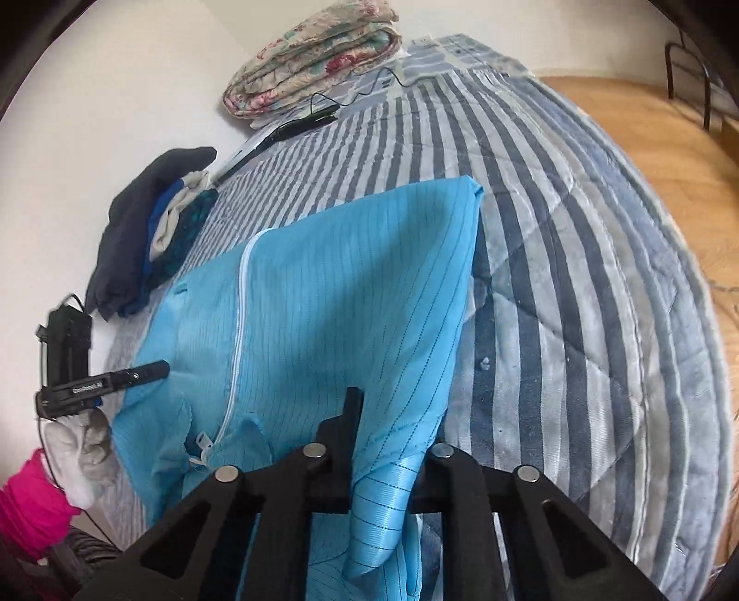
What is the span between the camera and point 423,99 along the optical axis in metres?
0.322

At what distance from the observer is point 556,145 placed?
174mm

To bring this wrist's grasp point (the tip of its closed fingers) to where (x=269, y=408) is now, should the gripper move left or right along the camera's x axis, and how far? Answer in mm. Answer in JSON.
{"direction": "left", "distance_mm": 62}

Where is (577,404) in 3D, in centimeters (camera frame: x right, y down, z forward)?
(9.3, 3.8, 10.0)

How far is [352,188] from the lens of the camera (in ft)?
0.893

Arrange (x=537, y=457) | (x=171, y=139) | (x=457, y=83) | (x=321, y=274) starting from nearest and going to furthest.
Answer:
(x=537, y=457), (x=321, y=274), (x=457, y=83), (x=171, y=139)

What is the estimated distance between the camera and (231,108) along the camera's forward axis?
0.842 meters

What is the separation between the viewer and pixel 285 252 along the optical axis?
0.606ft

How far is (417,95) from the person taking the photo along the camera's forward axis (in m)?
0.335

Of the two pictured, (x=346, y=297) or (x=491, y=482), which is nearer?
(x=491, y=482)

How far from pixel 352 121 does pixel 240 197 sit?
24.4cm

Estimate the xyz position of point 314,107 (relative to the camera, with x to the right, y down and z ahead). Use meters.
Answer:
(-0.170, -0.645, 0.678)

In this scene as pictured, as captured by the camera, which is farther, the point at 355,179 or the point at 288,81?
the point at 288,81

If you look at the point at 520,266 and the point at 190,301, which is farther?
the point at 190,301

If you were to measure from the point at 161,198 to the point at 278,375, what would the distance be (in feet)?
1.661

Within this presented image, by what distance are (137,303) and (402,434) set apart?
0.601 meters

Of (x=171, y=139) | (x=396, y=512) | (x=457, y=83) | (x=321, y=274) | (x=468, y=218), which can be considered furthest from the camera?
(x=171, y=139)

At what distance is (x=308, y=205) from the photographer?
299 mm

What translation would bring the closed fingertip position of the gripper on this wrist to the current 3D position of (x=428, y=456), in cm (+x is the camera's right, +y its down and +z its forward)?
(1.7, 0.6, -5.0)

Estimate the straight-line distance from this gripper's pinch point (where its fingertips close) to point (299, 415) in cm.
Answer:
4.9

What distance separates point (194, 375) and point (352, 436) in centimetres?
17.7

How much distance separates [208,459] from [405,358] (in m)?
0.158

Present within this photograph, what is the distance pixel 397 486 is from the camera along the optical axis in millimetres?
70

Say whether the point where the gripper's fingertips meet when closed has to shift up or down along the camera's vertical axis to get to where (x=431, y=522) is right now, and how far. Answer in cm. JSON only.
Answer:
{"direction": "down", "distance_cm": 5.8}

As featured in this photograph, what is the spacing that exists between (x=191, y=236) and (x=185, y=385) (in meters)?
0.411

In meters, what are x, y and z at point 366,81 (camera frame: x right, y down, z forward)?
(-0.011, -0.706, 0.624)

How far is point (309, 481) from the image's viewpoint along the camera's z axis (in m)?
0.070
